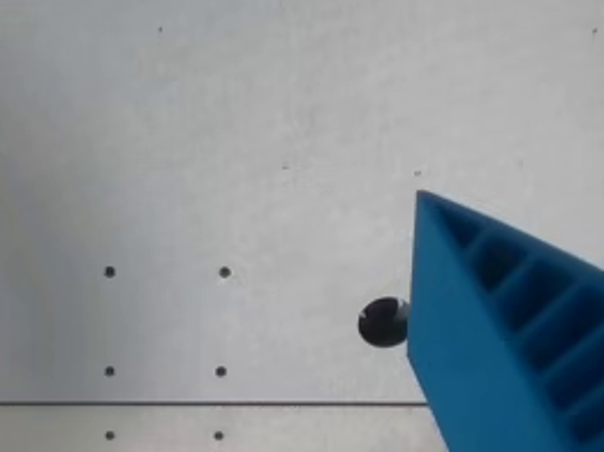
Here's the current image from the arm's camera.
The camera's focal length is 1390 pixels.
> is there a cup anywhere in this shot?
No, there's no cup in view.
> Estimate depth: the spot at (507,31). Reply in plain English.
About 41.4 centimetres from the camera.
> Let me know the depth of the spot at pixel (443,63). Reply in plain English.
About 41.6 centimetres from the camera.
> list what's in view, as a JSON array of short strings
["blue gripper finger", "pale grey surface", "small dark holes", "larger black round spot", "dark seam line"]
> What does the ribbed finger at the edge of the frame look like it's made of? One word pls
Plastic
